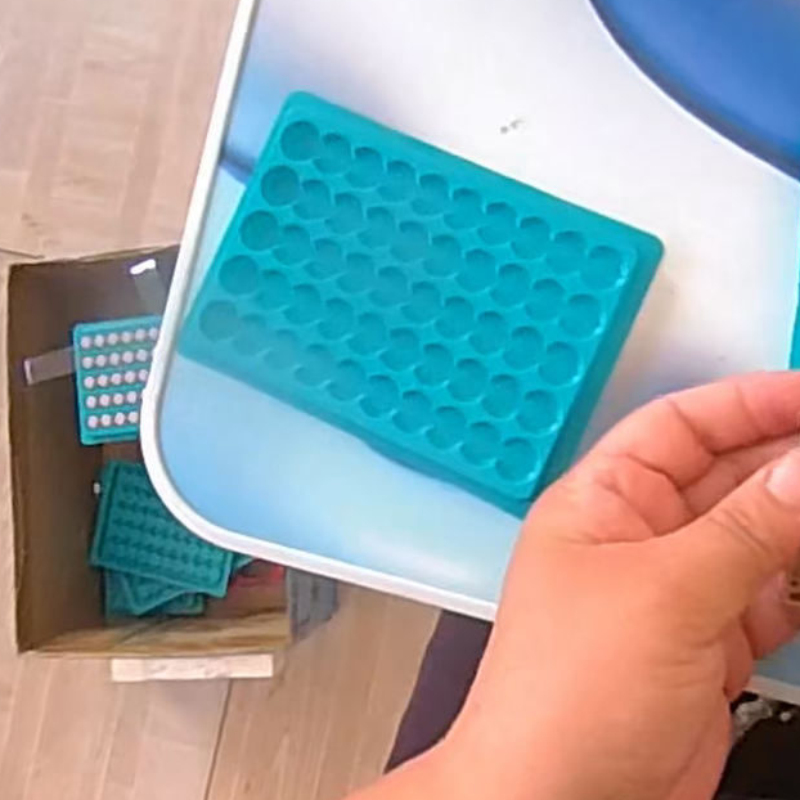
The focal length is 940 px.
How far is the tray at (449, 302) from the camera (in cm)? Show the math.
Edge pixels: (233, 211), (606, 381)
Actual span: about 12.7 cm
Span in the image = sqrt((606 - 233)^2 + (381 - 211)^2) = 410 px
Distance from the camera = focal length * actual span / span in the image = 940 * 12.7 / 410 = 29.1 cm
